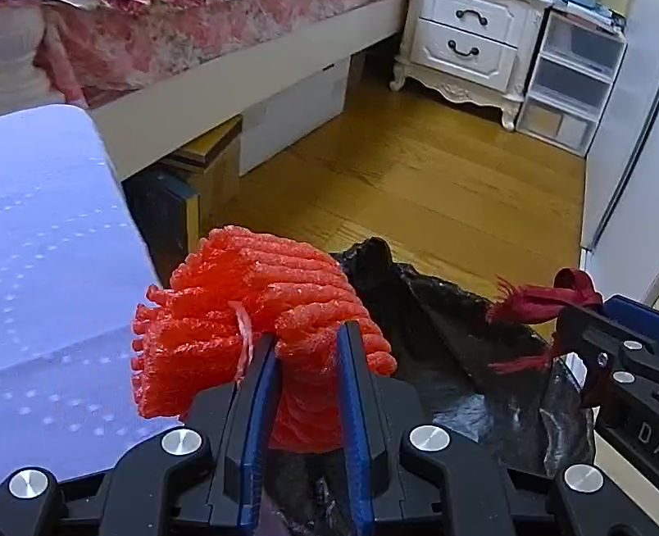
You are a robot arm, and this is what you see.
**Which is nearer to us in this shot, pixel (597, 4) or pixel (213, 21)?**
pixel (213, 21)

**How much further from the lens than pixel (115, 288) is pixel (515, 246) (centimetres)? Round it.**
about 108 centimetres

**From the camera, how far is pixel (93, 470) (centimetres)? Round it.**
about 15 centimetres

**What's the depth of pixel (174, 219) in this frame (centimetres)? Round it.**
about 104 centimetres

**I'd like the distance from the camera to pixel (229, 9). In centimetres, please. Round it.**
about 88 centimetres

